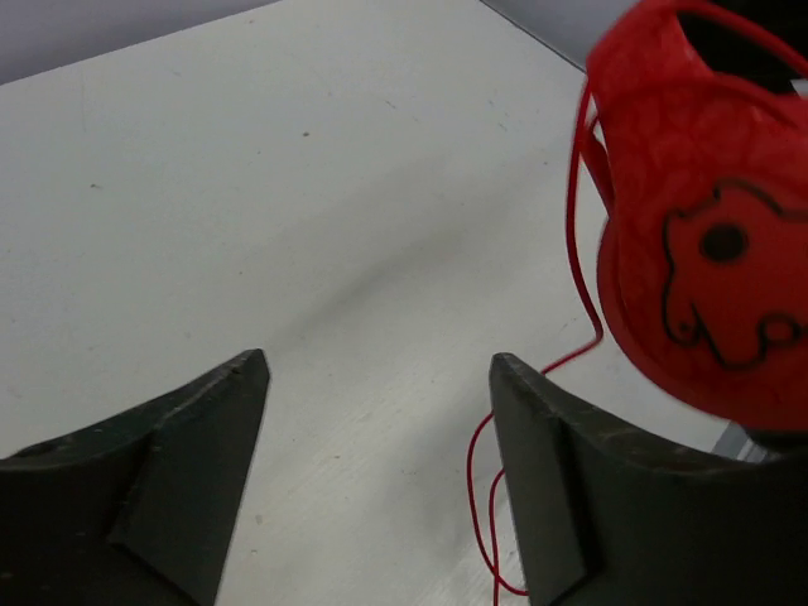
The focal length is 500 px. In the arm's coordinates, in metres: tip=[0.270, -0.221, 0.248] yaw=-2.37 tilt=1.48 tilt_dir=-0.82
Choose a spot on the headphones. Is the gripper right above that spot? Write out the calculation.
Headphones: pixel (697, 167)
Where the gripper would land: (330, 518)
Error right in the image ≈ 0.068 m
Error up in the image ≈ 0.024 m
Image right, in the arm's axes = (cos(yaw), sin(yaw)) = (cos(-2.37), sin(-2.37)) = (-0.717, -0.697)
Image up, in the arm's axes = (-sin(yaw), cos(yaw)) = (0.697, -0.717)
Move = error right · image right + error up · image up = 0.068 · (-0.717, -0.697) + 0.024 · (0.697, -0.717) = (-0.032, -0.065) m
Goal = tip + move = (0.270, -0.221) + (-0.032, -0.065) = (0.238, -0.286) m
Length of the move = √((-0.032)² + (-0.065)²) = 0.072 m
Lined up (within 0.02 m)? 0.072 ≥ 0.02, so no
